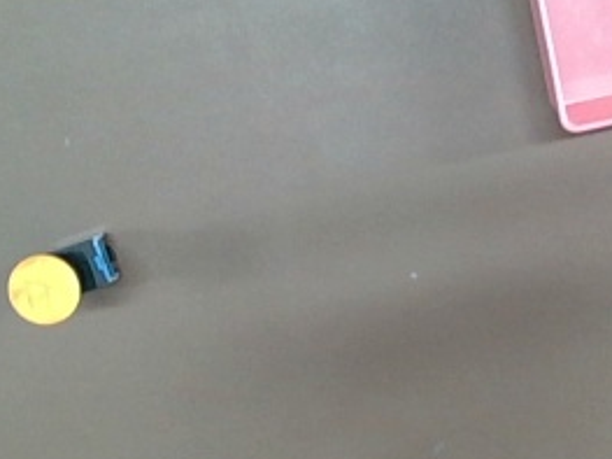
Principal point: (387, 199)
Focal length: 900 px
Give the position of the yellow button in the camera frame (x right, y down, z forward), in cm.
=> [-18.9, 4.6, 49.3]
